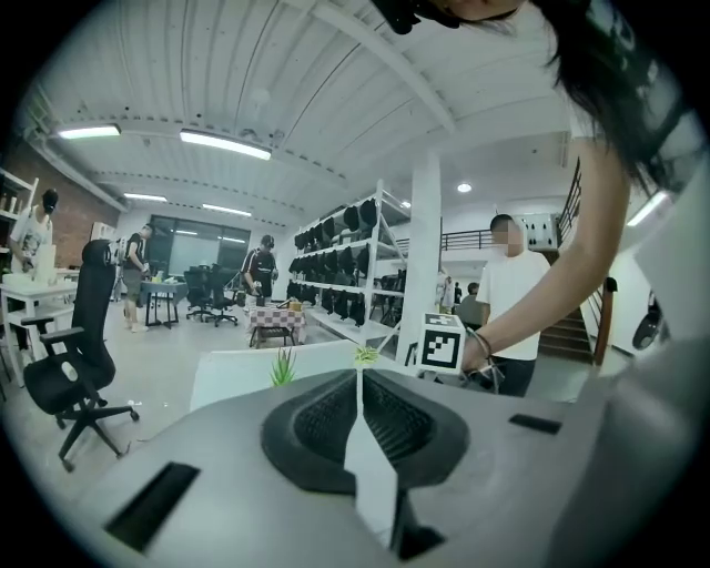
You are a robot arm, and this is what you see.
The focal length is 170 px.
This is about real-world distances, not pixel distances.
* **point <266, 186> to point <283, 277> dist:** 284.1 centimeters
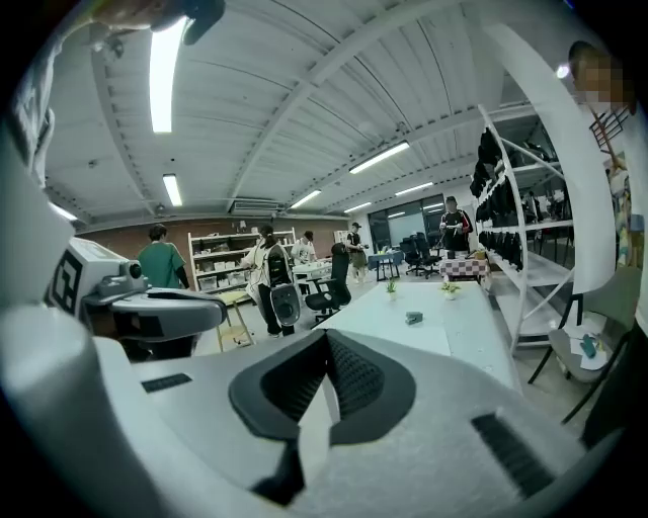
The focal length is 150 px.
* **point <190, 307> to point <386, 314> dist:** 66.4 centimeters
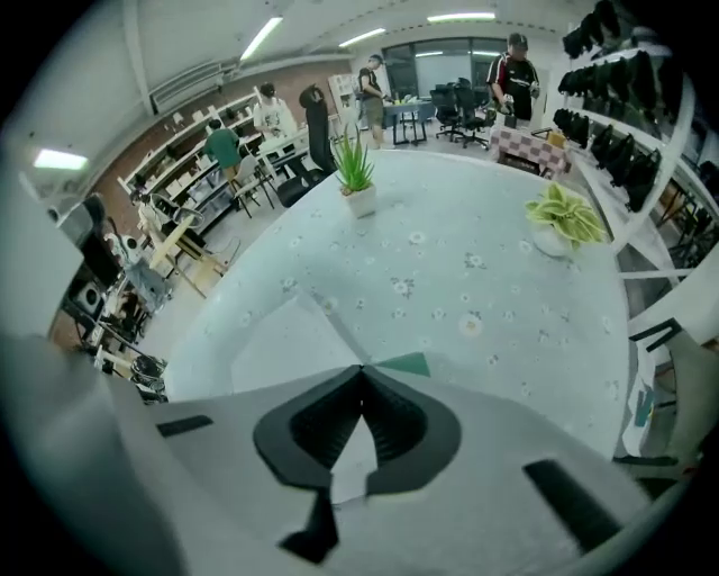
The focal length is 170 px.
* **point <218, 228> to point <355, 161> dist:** 367.2 centimeters
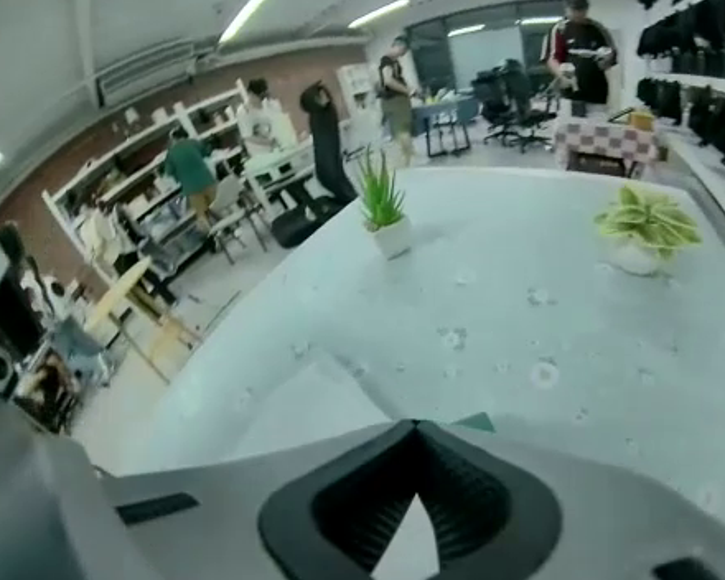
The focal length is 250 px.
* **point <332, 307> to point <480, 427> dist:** 20.6 centimeters
